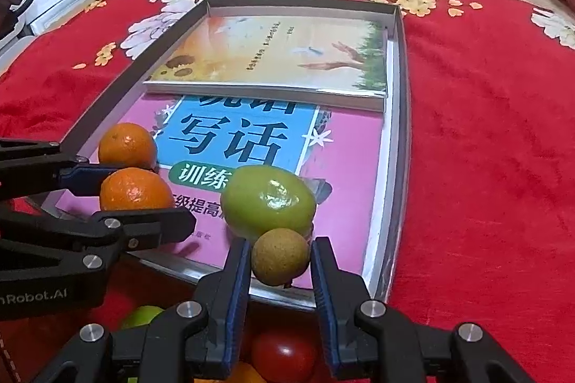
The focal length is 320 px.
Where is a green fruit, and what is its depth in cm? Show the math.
Location: (261, 198)
Opposite edges: (221, 206), (313, 197)
Size in the image = sqrt((313 - 221)^2 + (206 - 197)^2) = 92 px
True size: about 4.5 cm
Depth = focal length * true size / size in the image = 320 * 4.5 / 92 = 15.7 cm
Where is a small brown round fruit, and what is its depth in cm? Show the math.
Location: (281, 252)
Opposite edges: (277, 228), (283, 284)
Size in the image = sqrt((283 - 277)^2 + (284 - 228)^2) = 56 px
True size: about 2.1 cm
Depth = focal length * true size / size in the image = 320 * 2.1 / 56 = 12.0 cm
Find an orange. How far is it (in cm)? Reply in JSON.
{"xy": [129, 188], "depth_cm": 14.8}
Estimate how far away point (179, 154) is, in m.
0.216
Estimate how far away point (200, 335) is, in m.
0.072
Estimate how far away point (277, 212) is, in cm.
14.1
